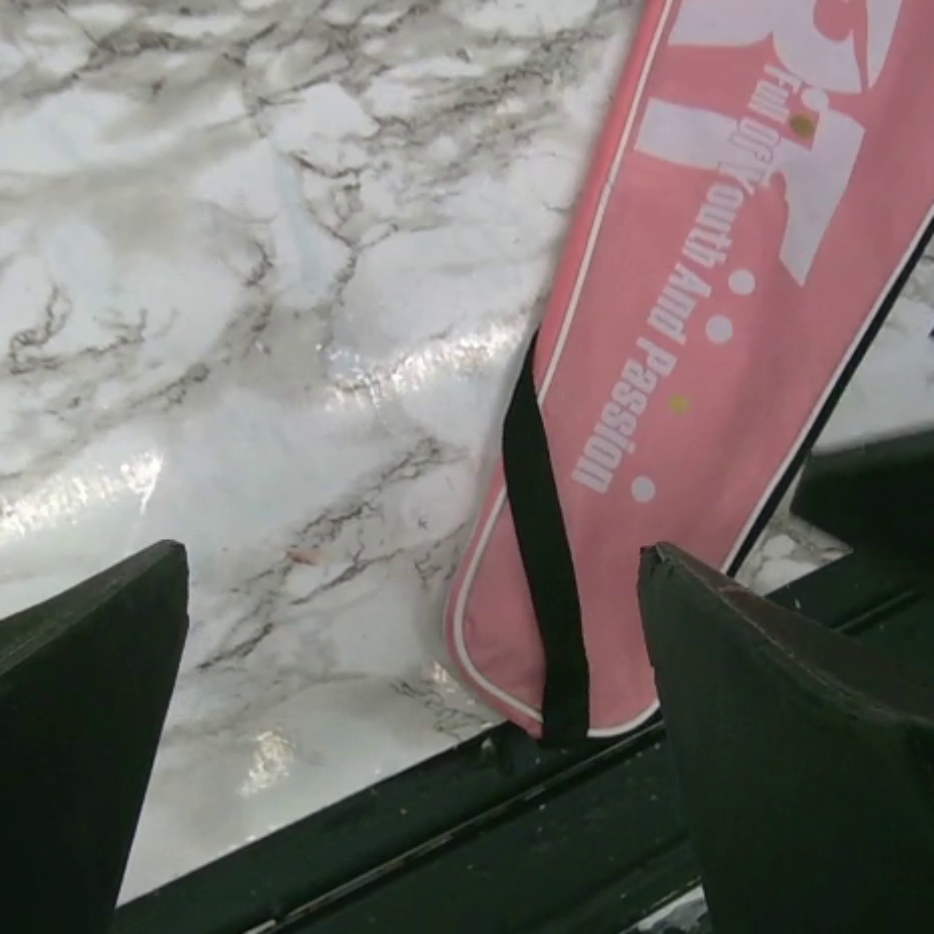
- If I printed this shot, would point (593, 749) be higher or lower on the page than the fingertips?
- Lower.
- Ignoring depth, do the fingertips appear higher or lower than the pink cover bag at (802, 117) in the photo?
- Lower.
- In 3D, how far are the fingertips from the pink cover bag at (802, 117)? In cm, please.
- 31.5 centimetres.
